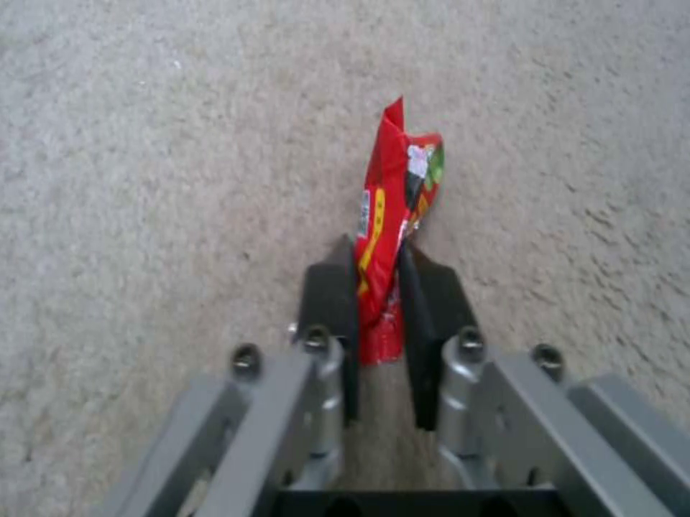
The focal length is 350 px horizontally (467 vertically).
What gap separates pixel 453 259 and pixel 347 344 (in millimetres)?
81

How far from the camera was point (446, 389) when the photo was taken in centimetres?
8.6

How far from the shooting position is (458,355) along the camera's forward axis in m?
0.083

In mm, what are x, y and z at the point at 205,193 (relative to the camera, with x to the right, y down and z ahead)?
(-61, -22, 154)

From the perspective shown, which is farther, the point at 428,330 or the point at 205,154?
the point at 205,154

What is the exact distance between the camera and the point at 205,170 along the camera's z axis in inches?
6.22

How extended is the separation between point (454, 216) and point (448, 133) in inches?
1.33

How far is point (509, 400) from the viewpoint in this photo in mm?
70

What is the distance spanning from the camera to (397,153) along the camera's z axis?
4.89 inches

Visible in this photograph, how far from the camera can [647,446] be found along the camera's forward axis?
61 mm

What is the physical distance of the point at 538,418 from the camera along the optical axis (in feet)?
0.207

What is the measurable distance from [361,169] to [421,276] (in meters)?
0.067

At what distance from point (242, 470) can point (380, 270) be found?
0.246 feet

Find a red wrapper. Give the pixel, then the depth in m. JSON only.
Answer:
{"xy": [392, 215], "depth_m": 0.122}

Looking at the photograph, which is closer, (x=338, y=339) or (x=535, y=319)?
(x=338, y=339)

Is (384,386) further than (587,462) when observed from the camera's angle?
Yes

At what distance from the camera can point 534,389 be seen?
0.224 feet

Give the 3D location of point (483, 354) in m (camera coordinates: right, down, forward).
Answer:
(0.033, 0.017, 0.083)
